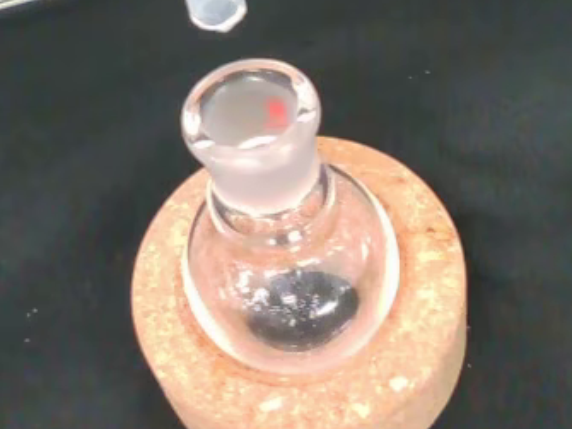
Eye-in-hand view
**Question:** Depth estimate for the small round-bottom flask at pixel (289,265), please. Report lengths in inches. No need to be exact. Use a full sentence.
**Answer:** From the viewpoint of this photo, the small round-bottom flask at pixel (289,265) is 9 inches away.

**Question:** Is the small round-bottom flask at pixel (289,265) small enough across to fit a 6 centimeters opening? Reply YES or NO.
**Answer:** YES

